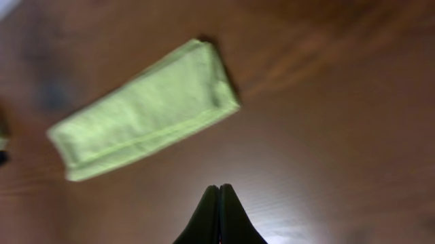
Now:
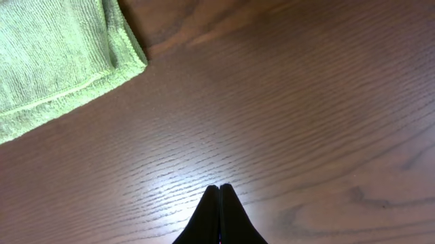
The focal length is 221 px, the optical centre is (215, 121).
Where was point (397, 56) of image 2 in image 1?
out of view
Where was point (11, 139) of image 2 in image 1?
[145, 154]
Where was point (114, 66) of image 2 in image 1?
[216, 106]
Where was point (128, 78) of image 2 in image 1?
[226, 115]
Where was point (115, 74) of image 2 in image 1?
[216, 112]
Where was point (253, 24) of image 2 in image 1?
[319, 74]
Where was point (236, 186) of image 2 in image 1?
[305, 204]
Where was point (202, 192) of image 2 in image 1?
[276, 206]
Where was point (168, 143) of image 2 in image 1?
[250, 163]
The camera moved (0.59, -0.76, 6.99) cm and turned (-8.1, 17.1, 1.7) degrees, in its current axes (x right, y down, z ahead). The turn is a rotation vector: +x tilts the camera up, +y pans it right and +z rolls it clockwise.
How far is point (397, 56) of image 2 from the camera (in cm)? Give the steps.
Match in image 1: out of view, so can't triangulate
Depth ≈ 18.8 cm
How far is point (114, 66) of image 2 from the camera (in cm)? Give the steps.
Match in image 1: (216, 106)
Lens distortion: small
With the camera's turn undone = (216, 106) rotated by (8.1, -17.1, -1.7) degrees = (146, 73)
Disparity in x = 146 − 114 = 32 px
Pixels from centre = 146 − 215 = -69 px
Depth = (focal length × move right − pixels from centre × move ahead) / disparity = (221 × 0.59 − (-69) × 6.99) / 32 = (130.39 − (-482.31)) / 32 = 612.7 / 32 = 19.1 cm
